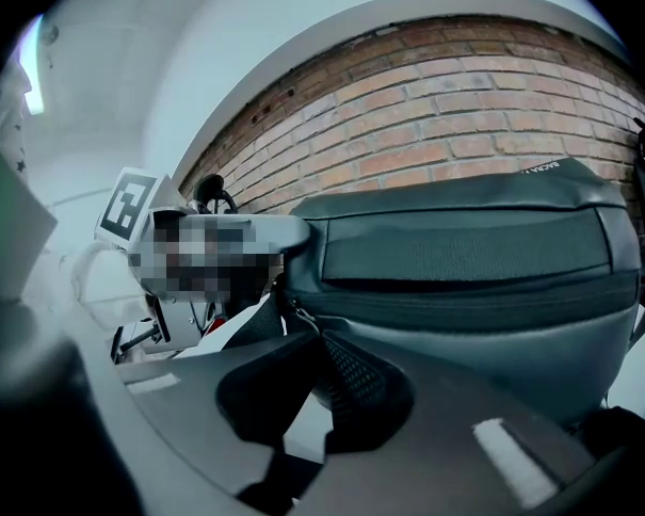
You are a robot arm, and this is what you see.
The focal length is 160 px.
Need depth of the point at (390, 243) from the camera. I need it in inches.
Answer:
3.9 in
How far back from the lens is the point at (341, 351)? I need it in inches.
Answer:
3.4 in
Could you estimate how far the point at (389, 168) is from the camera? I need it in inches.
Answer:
14.1 in
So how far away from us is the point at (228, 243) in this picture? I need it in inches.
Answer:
4.3 in
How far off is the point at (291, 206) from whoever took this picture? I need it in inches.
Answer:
21.4 in
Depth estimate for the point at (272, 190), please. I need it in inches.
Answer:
22.1 in
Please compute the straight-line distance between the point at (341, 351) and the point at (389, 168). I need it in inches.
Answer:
16.7 in
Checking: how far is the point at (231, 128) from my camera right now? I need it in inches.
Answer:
21.8 in
